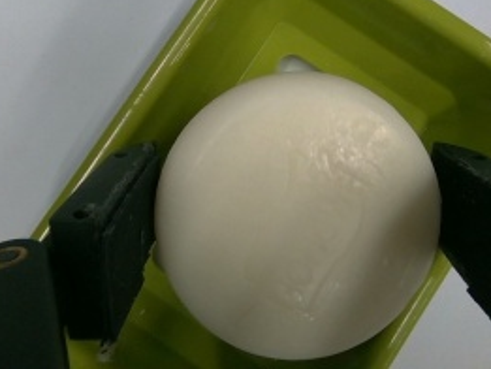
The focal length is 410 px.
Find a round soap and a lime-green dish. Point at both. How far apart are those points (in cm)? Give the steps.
Round soap: at (298, 204), depth ≈ 7.6 cm
Lime-green dish: at (300, 0), depth ≈ 12.9 cm
Offset in the image plane ≈ 5.7 cm
Depth offset = 12.9 - 7.6 = 5.3 cm
Distance = sqrt(offset in the image plane^2 + depth offset^2) = sqrt(5.7^2 + 5.3^2) = 7.8 cm
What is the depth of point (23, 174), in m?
0.138
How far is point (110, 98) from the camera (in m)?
0.141
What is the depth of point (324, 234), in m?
0.076
